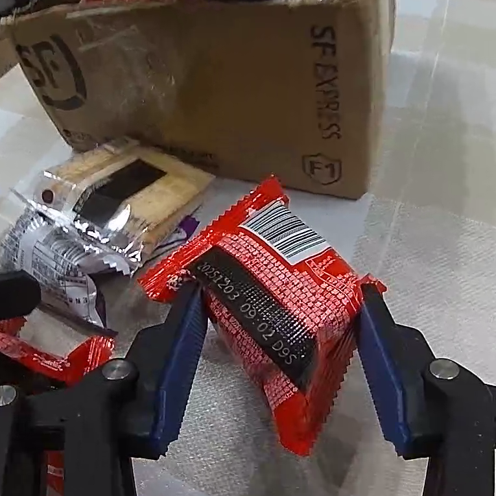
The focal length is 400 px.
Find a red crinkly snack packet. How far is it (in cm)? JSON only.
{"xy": [283, 299], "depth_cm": 10.8}
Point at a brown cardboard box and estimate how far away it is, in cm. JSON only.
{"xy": [251, 91], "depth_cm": 16.2}
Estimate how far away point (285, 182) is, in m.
0.204
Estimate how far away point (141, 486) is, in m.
0.115
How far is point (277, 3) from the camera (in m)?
0.126
